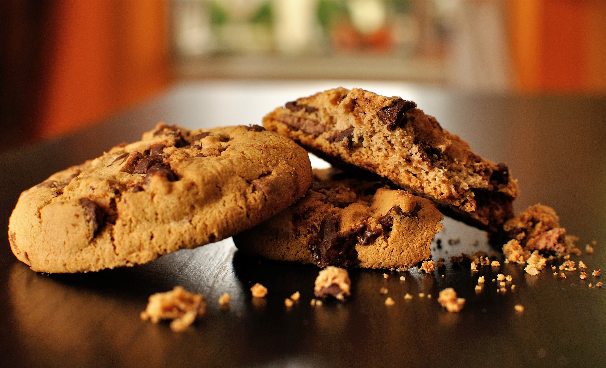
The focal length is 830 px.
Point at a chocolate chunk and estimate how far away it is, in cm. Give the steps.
Position in the image: (302, 124)
Endpoints: (276, 117), (325, 130)
Span in the image = √((325 - 276)² + (130 - 117)²) = 51 px
Physical span ≈ 1.2 cm
Depth = focal length · physical span / span in the image = 830 · 1.2 / 51 = 19.5 cm
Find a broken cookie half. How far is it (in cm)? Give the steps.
Position in the image: (348, 225)
Endpoints: (234, 237), (443, 217)
Span in the image = √((443 - 234)² + (237 - 217)²) = 210 px
Physical span ≈ 4.5 cm
Depth = focal length · physical span / span in the image = 830 · 4.5 / 210 = 17.8 cm
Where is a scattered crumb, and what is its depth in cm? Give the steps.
Position in the image: (175, 308)
Endpoints: (141, 312), (205, 306)
Span in the image = √((205 - 141)² + (312 - 306)²) = 64 px
Physical span ≈ 1.2 cm
Depth = focal length · physical span / span in the image = 830 · 1.2 / 64 = 15.6 cm
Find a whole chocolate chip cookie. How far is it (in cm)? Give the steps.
Position in the image: (156, 198)
Endpoints: (11, 237), (306, 157)
Span in the image = √((306 - 11)² + (237 - 157)²) = 306 px
Physical span ≈ 6.1 cm
Depth = focal length · physical span / span in the image = 830 · 6.1 / 306 = 16.5 cm
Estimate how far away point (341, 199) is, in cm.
18.4
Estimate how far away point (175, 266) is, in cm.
17.6
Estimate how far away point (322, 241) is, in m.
0.18
